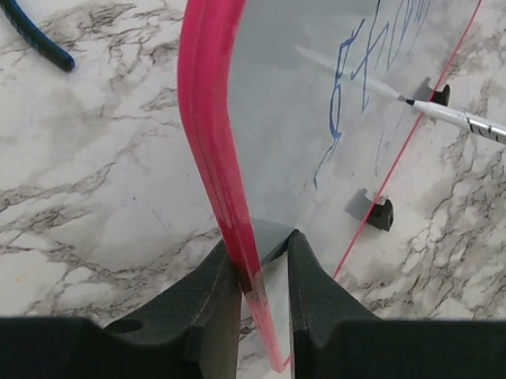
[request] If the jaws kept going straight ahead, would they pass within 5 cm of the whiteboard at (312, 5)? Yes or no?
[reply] no
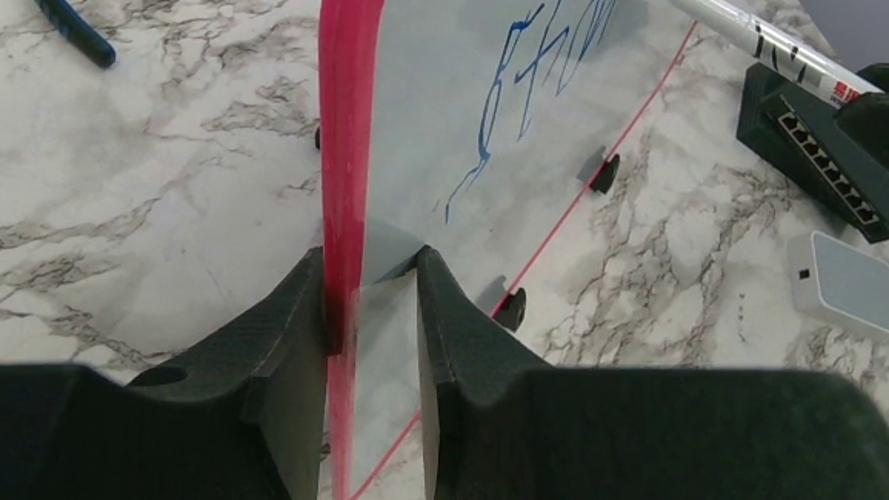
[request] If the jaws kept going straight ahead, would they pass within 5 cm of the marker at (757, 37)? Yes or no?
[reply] no
